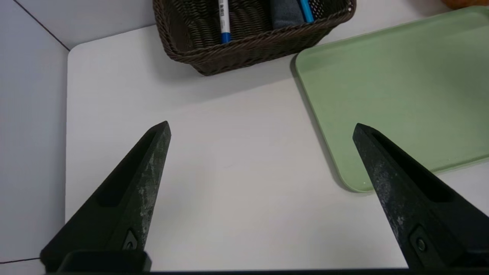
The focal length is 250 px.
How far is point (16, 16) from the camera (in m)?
0.402
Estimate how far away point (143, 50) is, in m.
0.494
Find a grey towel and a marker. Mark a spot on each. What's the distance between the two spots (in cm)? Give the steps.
Grey towel: at (292, 12), depth ≈ 41.8 cm
Marker: at (224, 18), depth ≈ 42.9 cm
Difference across the image ≈ 11.7 cm
Depth difference = 42.9 - 41.8 = 1.1 cm
Straight-line distance = √(difference across the image² + depth difference²) = √(11.7² + 1.1²) = 11.8 cm
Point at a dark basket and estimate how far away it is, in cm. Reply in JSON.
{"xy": [187, 17], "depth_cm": 48.1}
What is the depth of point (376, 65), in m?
0.435
